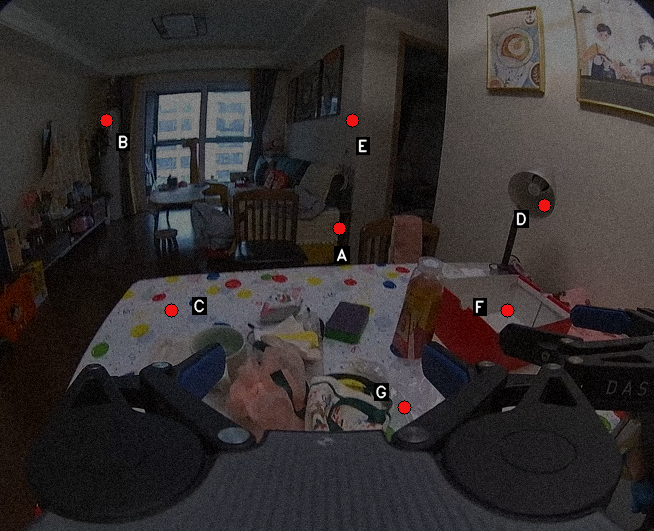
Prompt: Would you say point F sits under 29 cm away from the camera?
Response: no

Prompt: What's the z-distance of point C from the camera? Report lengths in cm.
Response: 60.8

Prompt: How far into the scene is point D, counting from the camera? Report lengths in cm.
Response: 61.2

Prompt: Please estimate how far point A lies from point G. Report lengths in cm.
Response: 196.5

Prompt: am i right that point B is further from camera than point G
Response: yes

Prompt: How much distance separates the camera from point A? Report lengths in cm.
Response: 229.4

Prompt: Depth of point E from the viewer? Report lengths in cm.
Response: 216.9

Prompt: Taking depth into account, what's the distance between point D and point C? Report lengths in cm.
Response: 92.2

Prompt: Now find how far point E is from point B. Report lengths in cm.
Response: 366.7

